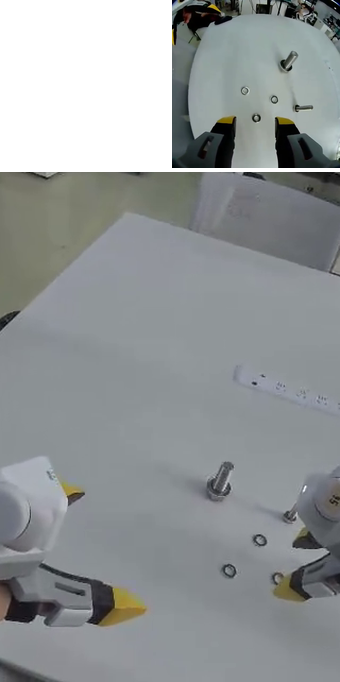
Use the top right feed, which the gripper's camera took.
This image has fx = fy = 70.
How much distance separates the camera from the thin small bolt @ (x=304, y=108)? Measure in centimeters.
12.4 cm
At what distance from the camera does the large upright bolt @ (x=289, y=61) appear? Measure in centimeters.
15.1 cm
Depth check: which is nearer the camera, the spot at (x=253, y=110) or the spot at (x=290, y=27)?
the spot at (x=253, y=110)
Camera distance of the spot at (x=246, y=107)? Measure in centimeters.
15.6 cm
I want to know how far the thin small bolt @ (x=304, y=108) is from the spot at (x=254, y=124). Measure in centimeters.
11.1 cm
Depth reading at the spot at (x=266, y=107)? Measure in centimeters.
15.9 cm
